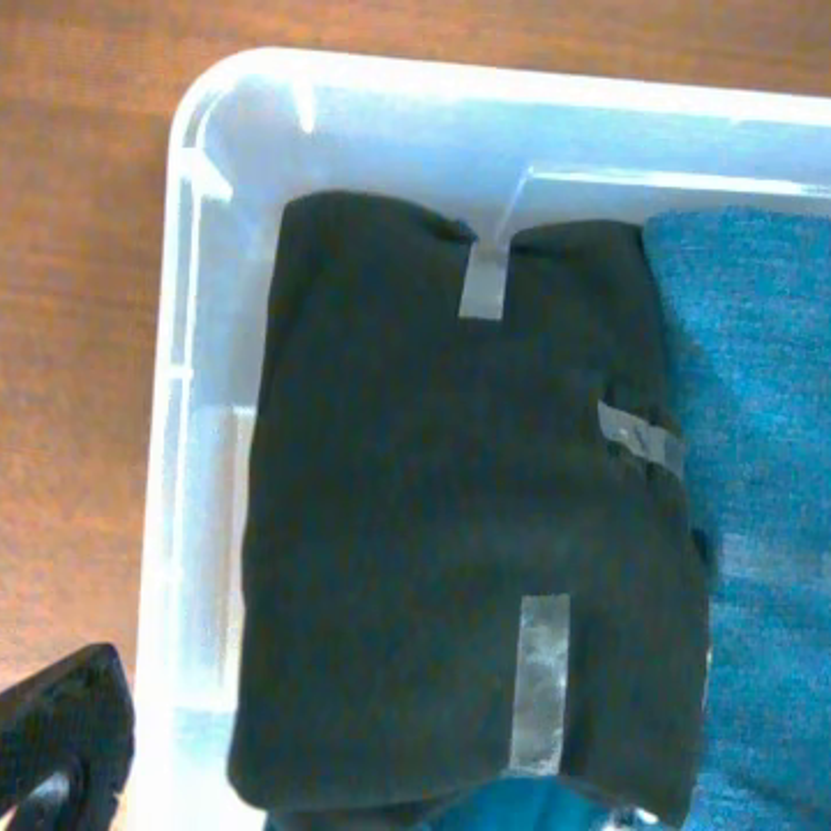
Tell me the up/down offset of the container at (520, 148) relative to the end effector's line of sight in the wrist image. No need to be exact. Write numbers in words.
Up forty-five millimetres
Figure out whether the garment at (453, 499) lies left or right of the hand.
Left
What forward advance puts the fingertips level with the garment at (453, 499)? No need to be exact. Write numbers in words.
Ninety-one millimetres
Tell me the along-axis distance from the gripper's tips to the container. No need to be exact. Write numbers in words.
One hundred seventy-six millimetres
